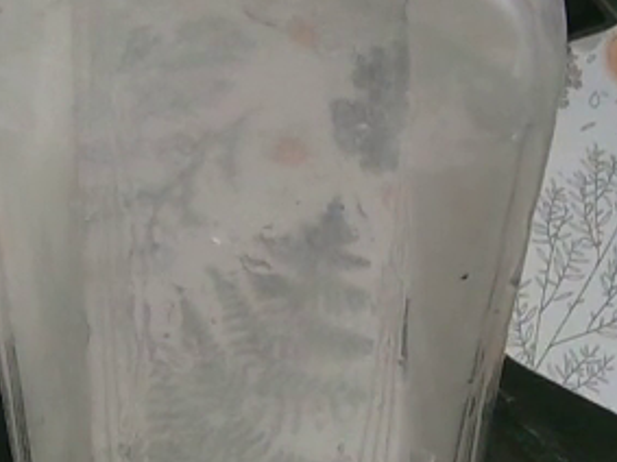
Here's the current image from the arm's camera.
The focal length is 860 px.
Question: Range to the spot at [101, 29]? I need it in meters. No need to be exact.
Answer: approximately 0.07 m

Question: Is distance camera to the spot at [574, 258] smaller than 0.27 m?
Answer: no

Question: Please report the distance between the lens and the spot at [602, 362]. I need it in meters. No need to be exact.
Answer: approximately 0.37 m

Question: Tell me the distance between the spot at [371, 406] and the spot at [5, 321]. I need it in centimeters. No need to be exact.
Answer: approximately 4 cm

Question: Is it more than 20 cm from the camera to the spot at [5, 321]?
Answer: no

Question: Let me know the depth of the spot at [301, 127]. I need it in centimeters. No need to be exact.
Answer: approximately 8 cm

